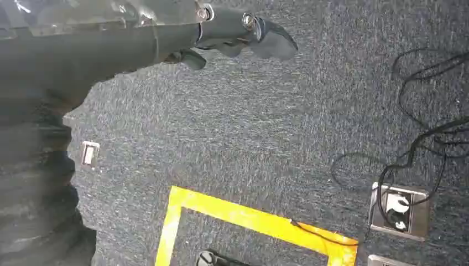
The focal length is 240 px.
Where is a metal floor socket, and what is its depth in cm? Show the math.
Pixel: (411, 217)
Endpoints: (396, 234), (403, 186)
Size in the image = sqrt((403 - 396)**2 + (234 - 186)**2) = 49 px
Physical size ~ 11.0 cm
Depth = focal length * physical size / size in the image = 240 * 11.0 / 49 = 53.9 cm
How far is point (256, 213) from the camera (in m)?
0.681
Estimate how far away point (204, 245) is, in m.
0.736
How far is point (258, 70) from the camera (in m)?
0.749
